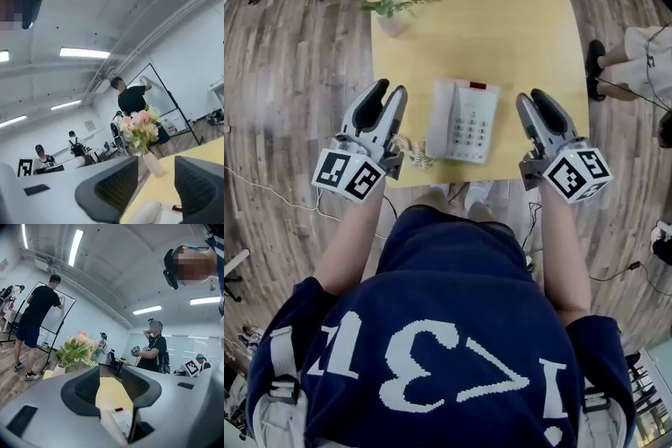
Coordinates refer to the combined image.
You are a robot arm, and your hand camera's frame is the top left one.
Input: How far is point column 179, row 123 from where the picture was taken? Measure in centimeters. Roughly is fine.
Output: 270 centimeters
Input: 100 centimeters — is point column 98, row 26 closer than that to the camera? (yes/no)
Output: no
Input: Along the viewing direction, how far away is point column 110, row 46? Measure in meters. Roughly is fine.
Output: 3.60 meters
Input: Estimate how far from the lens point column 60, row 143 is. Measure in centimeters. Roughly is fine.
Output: 543 centimeters
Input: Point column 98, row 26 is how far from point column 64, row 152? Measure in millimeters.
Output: 5479 millimeters
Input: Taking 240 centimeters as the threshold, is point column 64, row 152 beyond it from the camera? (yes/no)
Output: yes
